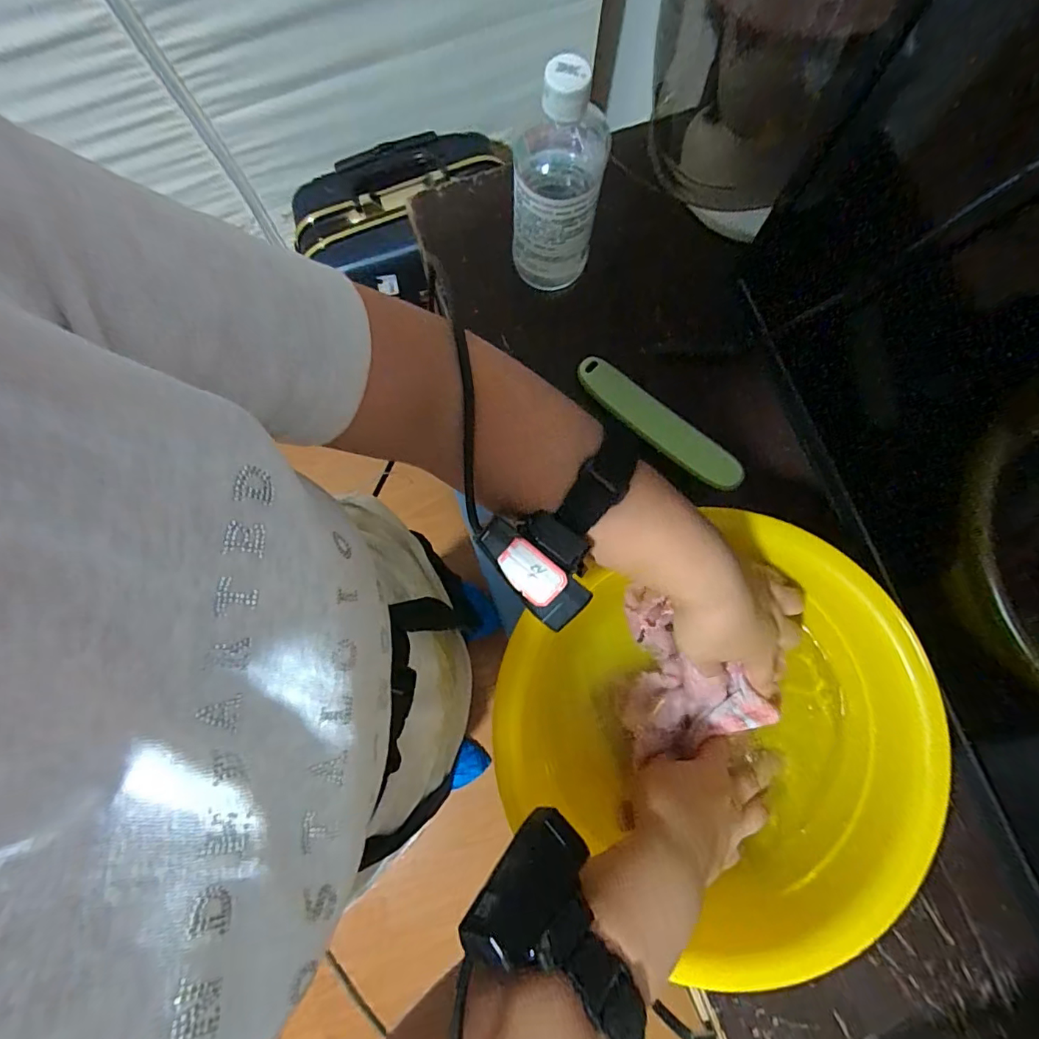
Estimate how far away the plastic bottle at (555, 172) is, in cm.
41.0
